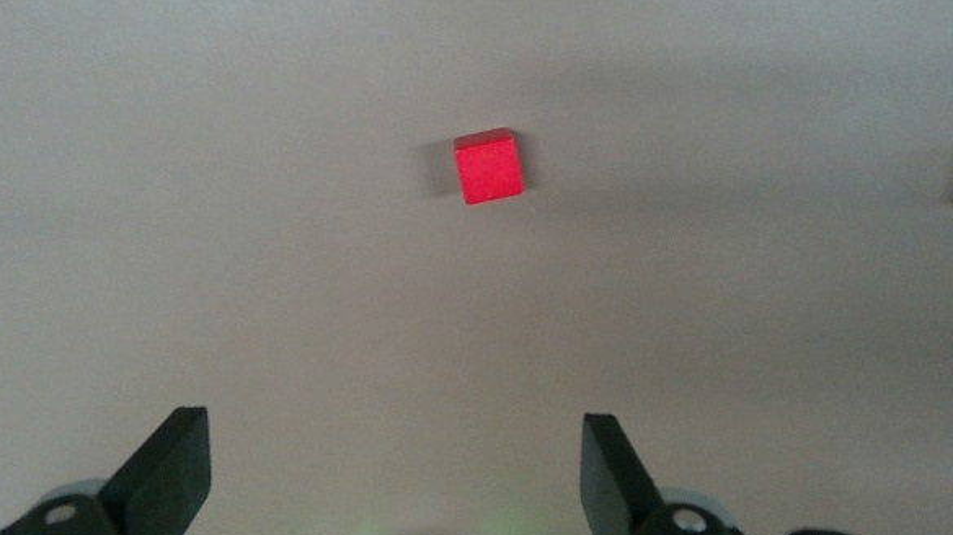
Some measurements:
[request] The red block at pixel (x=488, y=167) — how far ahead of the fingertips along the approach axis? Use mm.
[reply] 368 millimetres from the fingertips.
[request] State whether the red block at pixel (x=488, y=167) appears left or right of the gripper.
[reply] right
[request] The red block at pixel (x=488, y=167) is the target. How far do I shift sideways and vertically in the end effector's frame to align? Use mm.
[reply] Shift 53 millimetres right and 68 millimetres up.
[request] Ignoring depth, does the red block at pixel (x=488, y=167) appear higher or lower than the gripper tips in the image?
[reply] The red block at pixel (x=488, y=167) is higher in the image.
